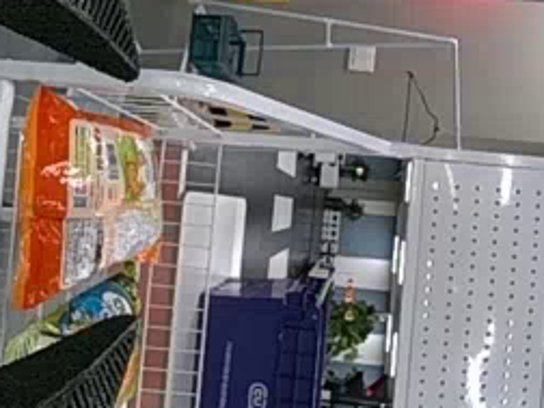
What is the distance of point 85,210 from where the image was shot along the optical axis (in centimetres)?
41.7

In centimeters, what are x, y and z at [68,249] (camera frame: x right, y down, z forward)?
(-16.5, 3.7, 40.3)

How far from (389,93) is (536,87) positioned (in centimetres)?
69.1

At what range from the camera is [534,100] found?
81.02 inches

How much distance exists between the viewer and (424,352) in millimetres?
560

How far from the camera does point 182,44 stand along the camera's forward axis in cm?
229.3

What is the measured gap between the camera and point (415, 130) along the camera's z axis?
213.3 centimetres

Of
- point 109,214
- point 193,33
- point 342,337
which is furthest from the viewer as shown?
point 342,337

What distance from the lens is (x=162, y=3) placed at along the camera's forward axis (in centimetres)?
232.5

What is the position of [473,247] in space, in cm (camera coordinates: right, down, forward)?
(25.0, 5.4, 55.5)

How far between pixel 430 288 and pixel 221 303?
778 millimetres

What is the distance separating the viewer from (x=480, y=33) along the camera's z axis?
83.68 inches

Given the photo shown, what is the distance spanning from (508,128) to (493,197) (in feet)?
5.808

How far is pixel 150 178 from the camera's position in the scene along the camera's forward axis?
1.732 feet

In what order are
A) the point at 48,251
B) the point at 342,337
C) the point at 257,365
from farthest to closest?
the point at 342,337 > the point at 257,365 > the point at 48,251

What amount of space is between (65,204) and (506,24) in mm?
2303

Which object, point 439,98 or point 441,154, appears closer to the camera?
point 441,154

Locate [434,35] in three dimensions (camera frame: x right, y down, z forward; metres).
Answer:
(0.786, -0.812, 2.161)

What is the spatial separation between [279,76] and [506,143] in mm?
1138

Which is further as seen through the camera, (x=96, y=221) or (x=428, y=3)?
(x=428, y=3)

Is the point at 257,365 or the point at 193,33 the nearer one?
the point at 257,365

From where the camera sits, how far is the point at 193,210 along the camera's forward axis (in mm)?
1236

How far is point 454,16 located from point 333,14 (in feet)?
1.926
